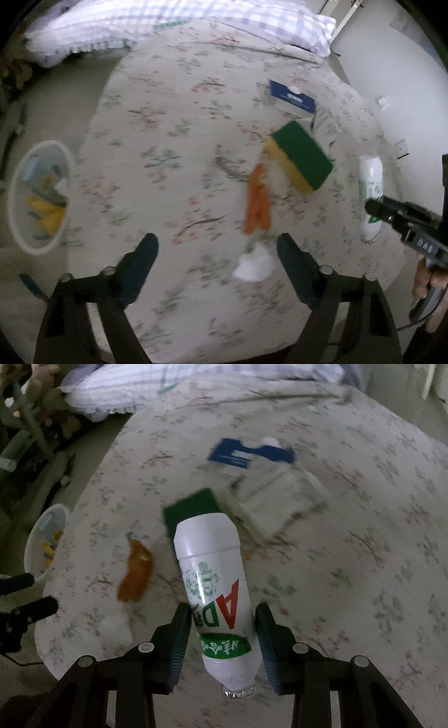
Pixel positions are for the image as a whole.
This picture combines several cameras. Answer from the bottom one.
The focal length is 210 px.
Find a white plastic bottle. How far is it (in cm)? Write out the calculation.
Location: (215, 584)
Edge pixels: (192, 611), (250, 600)
Span in pixels = √((250 - 192)² + (611 - 600)²) = 59 px
Real span ≈ 2.7 cm
Distance from the camera = focal length × real span / span in pixels = 210 × 2.7 / 59 = 9.6 cm
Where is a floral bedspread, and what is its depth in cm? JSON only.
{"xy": [349, 537], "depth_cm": 19.4}
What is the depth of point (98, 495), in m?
0.300
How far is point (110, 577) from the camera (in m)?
0.233
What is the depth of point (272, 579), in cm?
19.4
